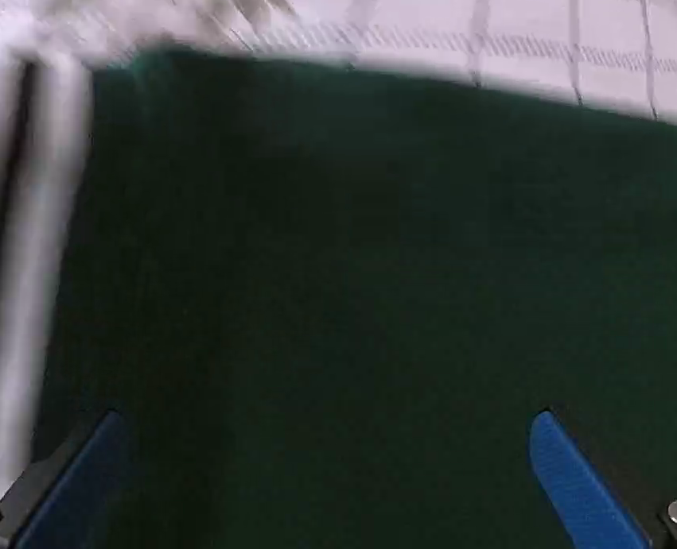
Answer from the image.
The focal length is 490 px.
The distance between the camera and the spot at pixel <623, 86> comes out to 23.3 centimeters.
Measured point to point, the spot at pixel <673, 143> and the spot at pixel <453, 342> are 14.0 centimeters apart.
The distance from the spot at pixel <313, 46> to the spot at pixel <623, 86> is 17.8 centimeters.
Measured from the camera, the spot at pixel <673, 143> is 18.1 centimeters away.
